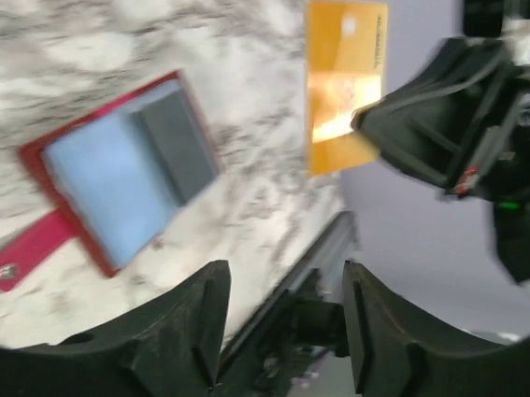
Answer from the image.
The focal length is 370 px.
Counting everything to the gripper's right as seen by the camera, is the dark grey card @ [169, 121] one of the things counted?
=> no
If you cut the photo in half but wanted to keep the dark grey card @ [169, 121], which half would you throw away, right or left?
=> right
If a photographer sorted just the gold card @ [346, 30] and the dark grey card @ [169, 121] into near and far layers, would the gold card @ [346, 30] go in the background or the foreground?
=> the foreground
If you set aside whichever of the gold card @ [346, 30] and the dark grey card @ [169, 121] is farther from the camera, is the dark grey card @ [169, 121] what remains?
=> no
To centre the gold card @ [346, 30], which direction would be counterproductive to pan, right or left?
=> left
